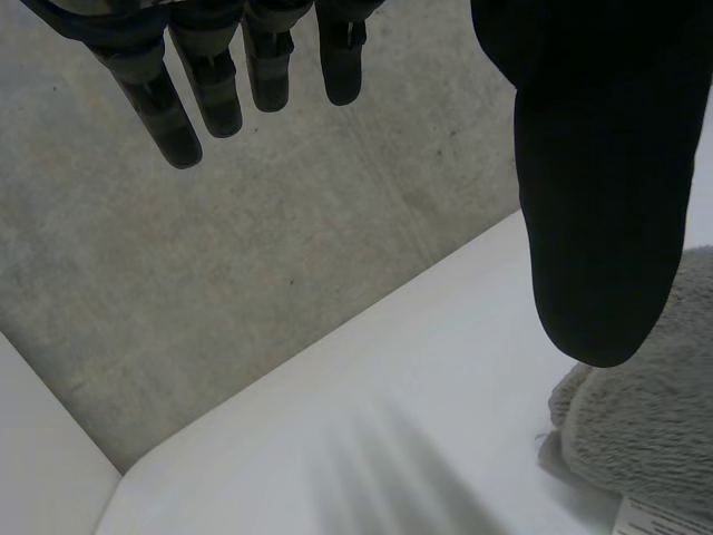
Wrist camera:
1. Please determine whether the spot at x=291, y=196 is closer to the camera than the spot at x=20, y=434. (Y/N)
N
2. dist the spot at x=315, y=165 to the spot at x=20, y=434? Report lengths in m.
about 0.500 m
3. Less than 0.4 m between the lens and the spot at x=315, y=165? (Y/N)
N
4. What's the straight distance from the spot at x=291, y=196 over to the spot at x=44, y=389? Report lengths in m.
about 0.428 m
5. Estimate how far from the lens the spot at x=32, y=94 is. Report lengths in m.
about 0.560 m
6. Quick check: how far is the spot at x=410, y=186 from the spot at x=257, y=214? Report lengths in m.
about 0.242 m
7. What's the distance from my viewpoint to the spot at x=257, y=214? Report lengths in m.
about 0.645 m
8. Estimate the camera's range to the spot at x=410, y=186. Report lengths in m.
about 0.697 m
